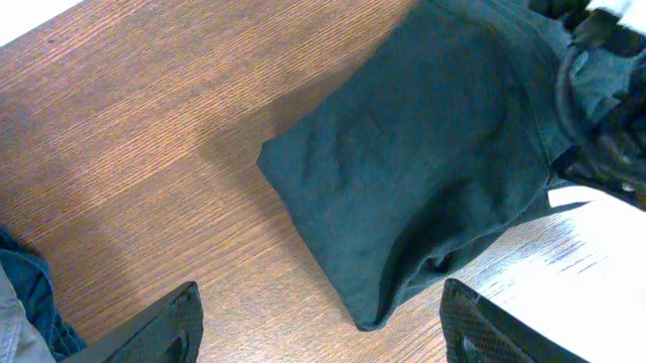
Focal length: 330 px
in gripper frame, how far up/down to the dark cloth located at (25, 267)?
9.7 centimetres down

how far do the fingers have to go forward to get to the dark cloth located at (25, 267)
12.3 centimetres

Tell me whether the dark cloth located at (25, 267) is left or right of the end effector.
left

